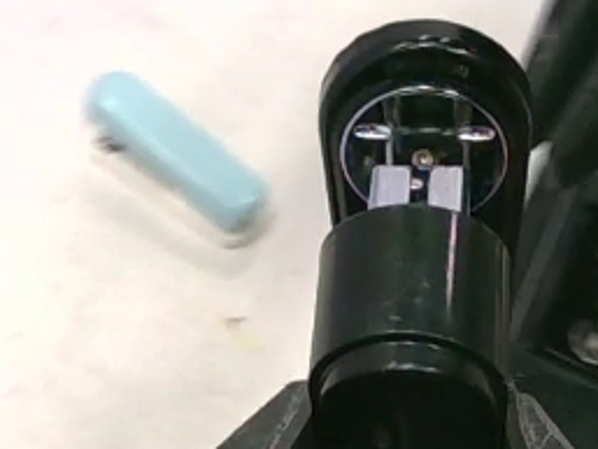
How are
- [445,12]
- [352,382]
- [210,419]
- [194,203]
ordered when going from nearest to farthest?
[352,382] < [210,419] < [194,203] < [445,12]

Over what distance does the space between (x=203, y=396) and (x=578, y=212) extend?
24.7 centimetres

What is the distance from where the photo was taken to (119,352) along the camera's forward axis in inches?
18.38

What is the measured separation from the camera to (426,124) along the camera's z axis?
148 millimetres

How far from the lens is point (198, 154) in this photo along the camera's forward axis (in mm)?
488

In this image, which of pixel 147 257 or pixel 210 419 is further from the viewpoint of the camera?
pixel 147 257

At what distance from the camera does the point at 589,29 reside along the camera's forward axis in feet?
0.635

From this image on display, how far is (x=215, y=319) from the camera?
484 mm

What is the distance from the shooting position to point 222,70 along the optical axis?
1.895ft

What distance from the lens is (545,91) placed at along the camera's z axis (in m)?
0.199

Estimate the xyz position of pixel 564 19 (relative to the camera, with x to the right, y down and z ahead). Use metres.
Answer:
(0.057, -0.044, 0.194)

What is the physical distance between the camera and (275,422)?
0.404ft

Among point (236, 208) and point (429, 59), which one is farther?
point (236, 208)

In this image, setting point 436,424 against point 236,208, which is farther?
point 236,208

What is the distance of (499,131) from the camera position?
148 mm

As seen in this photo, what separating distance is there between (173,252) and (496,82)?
37.1 centimetres

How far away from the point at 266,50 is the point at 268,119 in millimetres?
56

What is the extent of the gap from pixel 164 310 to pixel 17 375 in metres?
0.076

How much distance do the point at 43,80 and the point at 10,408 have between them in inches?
7.82

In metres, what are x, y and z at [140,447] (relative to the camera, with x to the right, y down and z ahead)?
(-0.074, 0.106, 0.442)

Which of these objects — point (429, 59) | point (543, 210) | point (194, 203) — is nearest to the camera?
point (429, 59)

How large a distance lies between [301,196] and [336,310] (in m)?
0.409

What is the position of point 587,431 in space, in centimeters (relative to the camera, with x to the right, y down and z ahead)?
(15.7, 11.3, 47.7)
